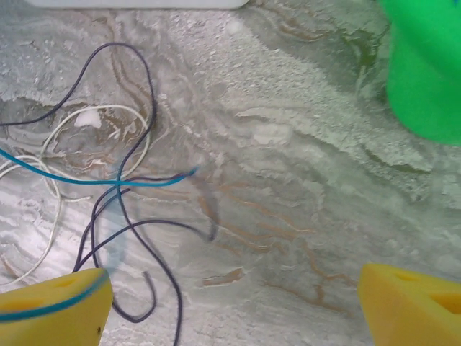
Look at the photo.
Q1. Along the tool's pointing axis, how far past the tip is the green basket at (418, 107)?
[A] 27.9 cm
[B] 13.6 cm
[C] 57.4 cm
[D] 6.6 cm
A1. [D]

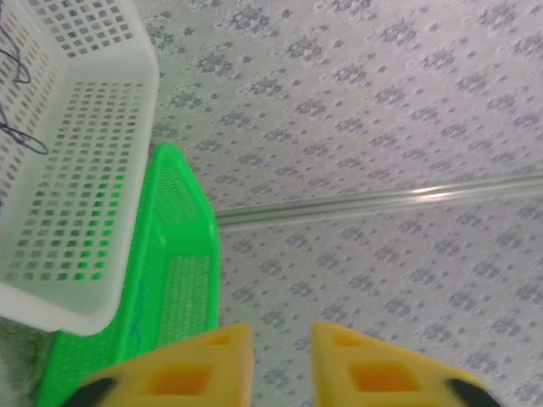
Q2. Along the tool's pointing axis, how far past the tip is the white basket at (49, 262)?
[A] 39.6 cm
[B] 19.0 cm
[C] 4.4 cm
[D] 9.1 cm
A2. [B]

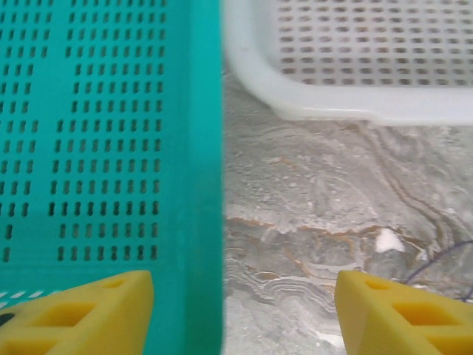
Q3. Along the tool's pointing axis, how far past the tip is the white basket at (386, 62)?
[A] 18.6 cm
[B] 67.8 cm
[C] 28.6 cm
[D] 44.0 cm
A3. [A]

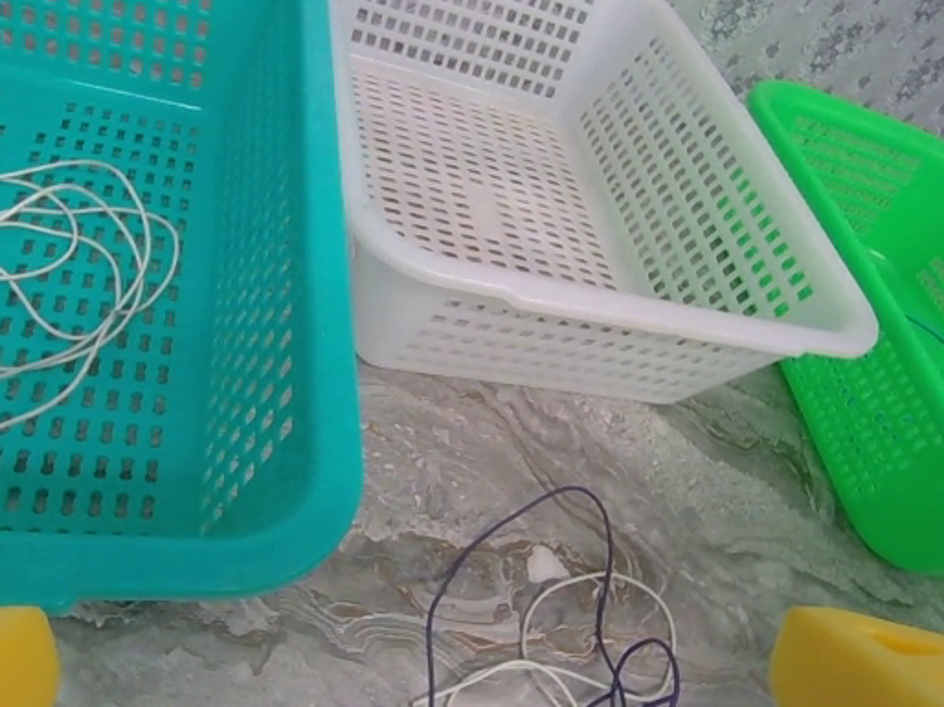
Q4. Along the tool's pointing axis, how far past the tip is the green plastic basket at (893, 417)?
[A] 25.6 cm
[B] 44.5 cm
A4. [A]

